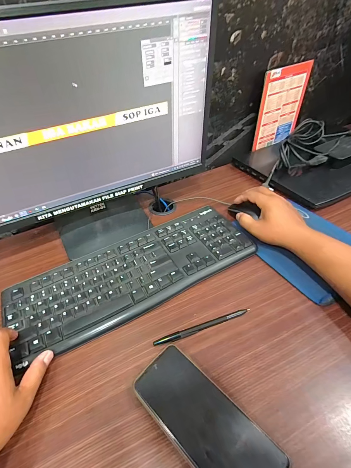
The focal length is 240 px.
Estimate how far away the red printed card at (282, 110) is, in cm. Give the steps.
Endpoints: (313, 60), (252, 150)
Real size ≈ 29.5 cm
Size in the image = √((313 - 252)² + (150 - 60)²) = 109 px
Distance = focal length · real size / size in the image = 240 · 29.5 / 109 = 65.0 cm
